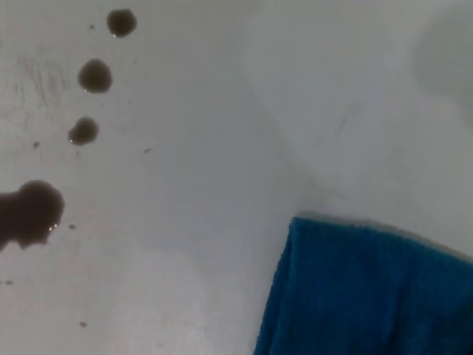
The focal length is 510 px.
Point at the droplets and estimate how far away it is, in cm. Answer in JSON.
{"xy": [95, 76], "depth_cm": 21.8}
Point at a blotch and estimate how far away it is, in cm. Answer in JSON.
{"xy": [29, 212], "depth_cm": 21.1}
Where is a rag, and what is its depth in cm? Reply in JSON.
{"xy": [379, 296], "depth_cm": 19.8}
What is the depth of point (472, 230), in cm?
20.2
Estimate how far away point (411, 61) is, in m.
0.212
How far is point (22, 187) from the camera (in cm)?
21.3
